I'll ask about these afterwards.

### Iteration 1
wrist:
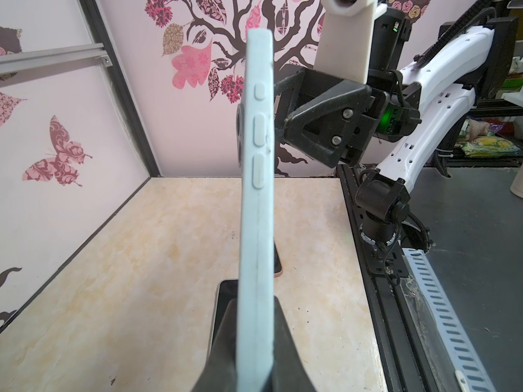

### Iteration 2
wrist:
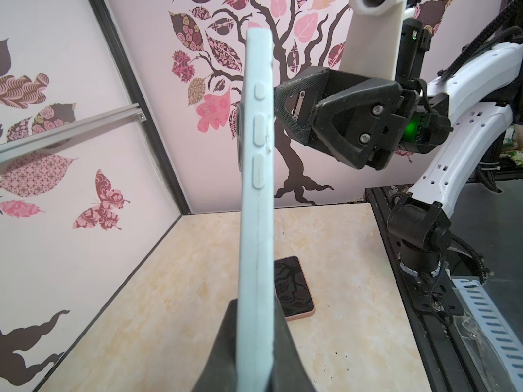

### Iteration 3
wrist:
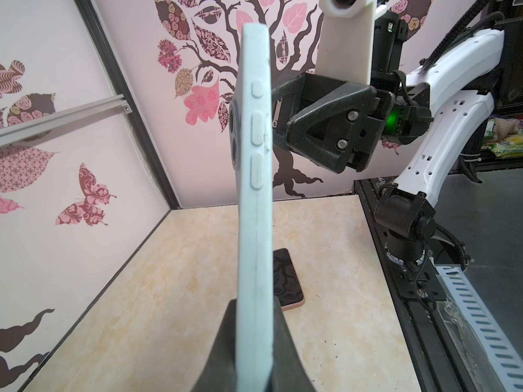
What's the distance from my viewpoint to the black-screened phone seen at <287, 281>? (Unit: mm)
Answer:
487 mm
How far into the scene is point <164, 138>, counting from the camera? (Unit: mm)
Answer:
813 mm
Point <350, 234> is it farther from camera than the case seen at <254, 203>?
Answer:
Yes
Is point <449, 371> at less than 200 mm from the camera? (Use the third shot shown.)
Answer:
No
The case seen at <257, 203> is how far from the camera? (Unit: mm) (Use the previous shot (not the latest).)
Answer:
68 mm
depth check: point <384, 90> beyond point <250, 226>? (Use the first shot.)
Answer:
Yes
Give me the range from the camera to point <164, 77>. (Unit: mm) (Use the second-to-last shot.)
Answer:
718 mm
